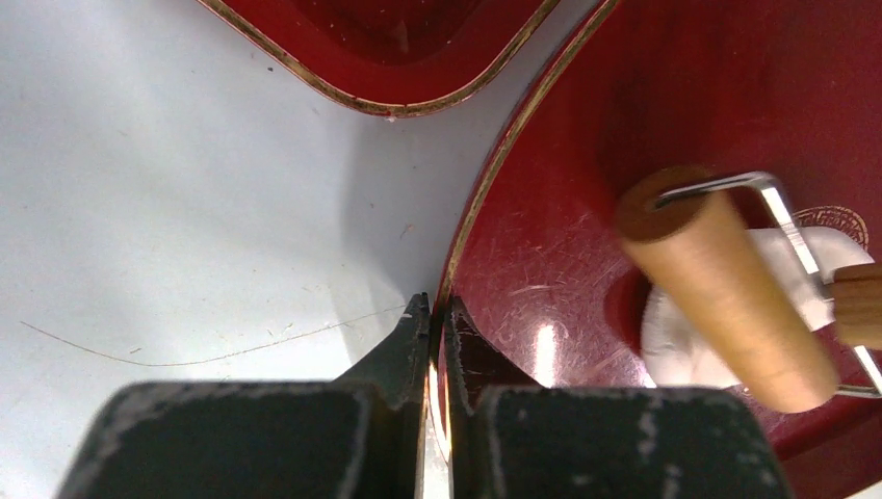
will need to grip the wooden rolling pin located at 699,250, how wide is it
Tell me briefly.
About 2.7 cm, judging by the image.
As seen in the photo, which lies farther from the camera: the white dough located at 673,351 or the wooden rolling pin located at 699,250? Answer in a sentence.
The farther one is the white dough.
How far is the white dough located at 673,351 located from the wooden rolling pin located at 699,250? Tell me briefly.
Roughly 5.4 cm in a straight line.
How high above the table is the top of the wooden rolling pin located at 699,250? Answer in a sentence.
Its top is 4.9 cm up.
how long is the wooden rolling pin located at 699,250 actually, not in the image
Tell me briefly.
Looks like 9.2 cm.
